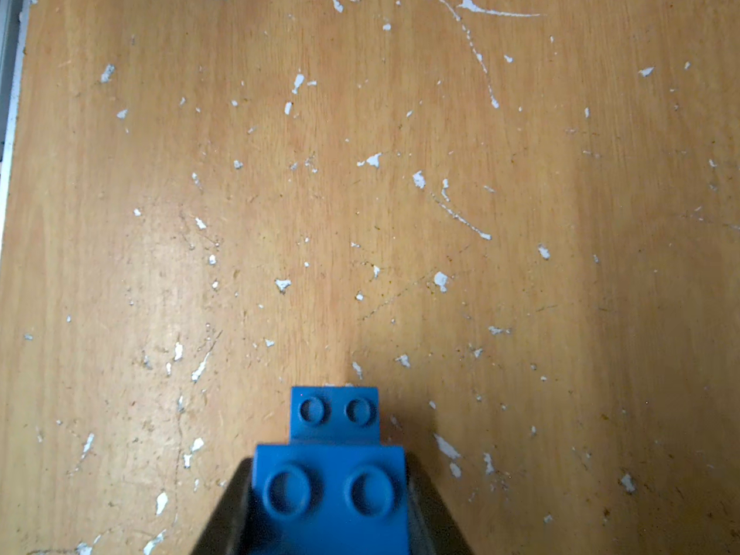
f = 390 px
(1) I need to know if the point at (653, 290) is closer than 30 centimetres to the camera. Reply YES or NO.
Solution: YES
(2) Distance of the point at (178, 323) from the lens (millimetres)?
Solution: About 190 millimetres from the camera.
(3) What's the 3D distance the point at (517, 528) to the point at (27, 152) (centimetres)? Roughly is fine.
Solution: Looks like 30 centimetres.
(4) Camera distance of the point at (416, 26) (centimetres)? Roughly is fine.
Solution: Somewhere near 21 centimetres.
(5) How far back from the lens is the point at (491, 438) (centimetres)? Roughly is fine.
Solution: Estimated at 20 centimetres.
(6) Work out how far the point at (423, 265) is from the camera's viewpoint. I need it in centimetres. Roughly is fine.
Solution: It's roughly 20 centimetres from the lens.
